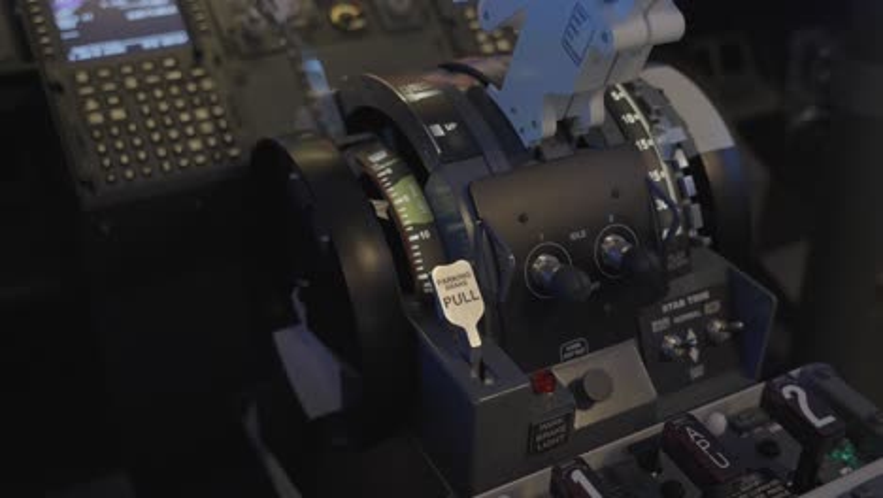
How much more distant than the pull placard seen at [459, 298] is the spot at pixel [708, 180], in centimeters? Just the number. 15.9
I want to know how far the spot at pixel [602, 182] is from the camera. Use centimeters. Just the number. 103.1
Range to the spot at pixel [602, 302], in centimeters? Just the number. 103.8
